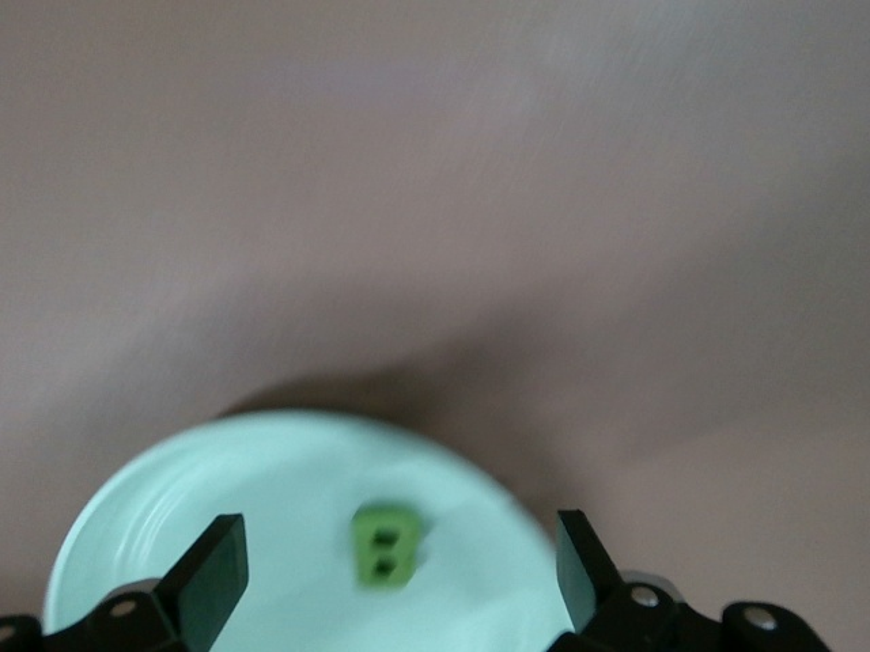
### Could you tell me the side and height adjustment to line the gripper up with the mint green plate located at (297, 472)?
I'd say 0.042 meters left and 0.002 meters up.

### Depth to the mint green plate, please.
That's 0.197 meters.

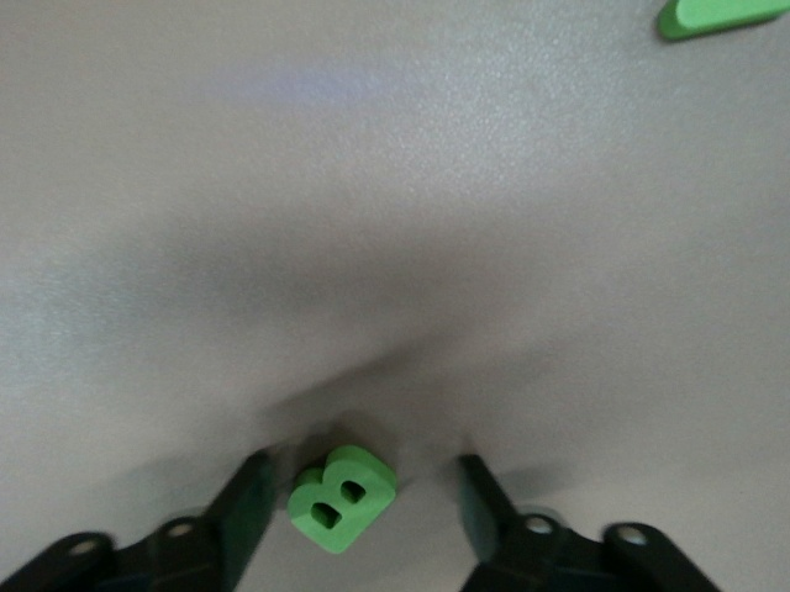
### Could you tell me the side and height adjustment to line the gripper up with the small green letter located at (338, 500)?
I'd say 0.007 meters left and 0.000 meters down.

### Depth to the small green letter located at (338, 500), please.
That's 0.146 meters.

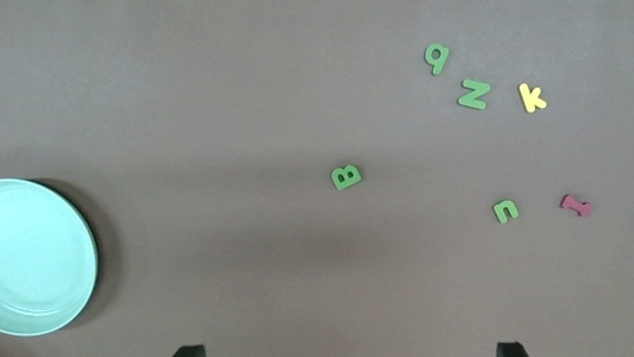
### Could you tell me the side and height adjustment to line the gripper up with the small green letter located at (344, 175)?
I'd say 0.033 meters left and 0.006 meters up.

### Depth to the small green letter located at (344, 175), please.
That's 0.585 meters.

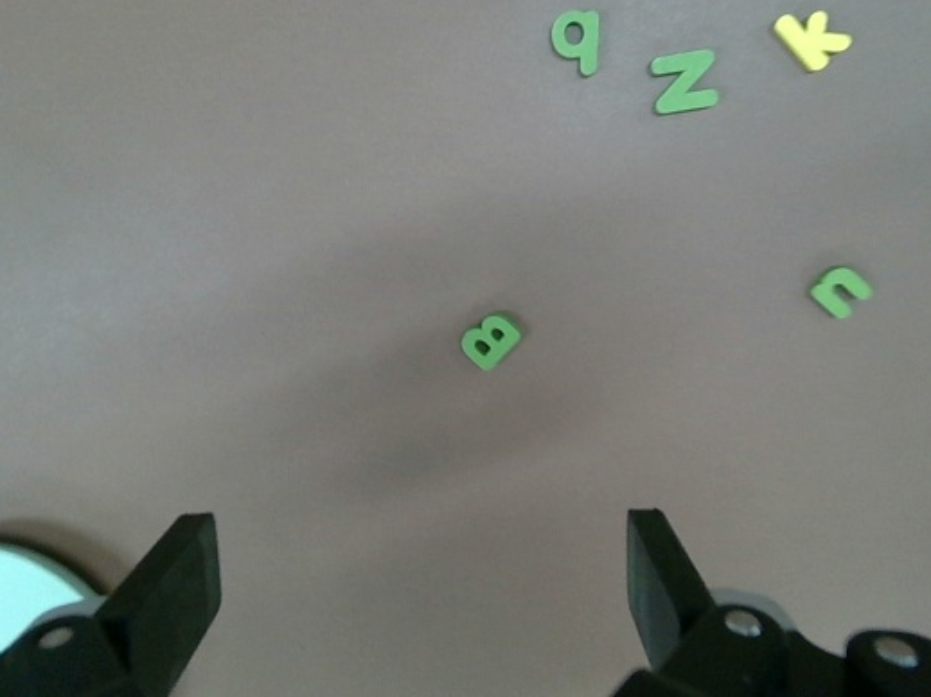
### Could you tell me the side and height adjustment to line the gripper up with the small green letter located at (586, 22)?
I'd say 0.075 meters right and 0.165 meters up.

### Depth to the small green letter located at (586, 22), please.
That's 0.366 meters.

